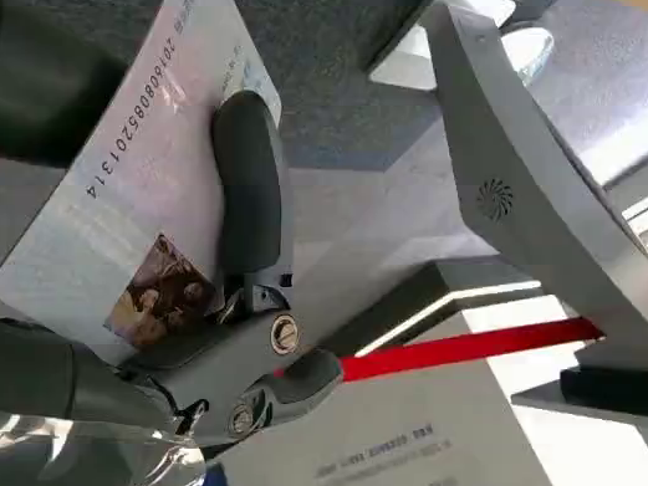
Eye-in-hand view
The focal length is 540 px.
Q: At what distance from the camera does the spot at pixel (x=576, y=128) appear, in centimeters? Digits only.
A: 242.0
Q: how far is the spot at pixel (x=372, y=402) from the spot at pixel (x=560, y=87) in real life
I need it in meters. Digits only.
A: 2.307
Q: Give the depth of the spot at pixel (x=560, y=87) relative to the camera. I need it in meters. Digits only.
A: 2.060
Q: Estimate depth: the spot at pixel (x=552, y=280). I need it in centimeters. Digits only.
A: 118.7
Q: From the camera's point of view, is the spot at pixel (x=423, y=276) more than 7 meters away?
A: nope
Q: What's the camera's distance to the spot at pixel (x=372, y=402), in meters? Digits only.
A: 3.629
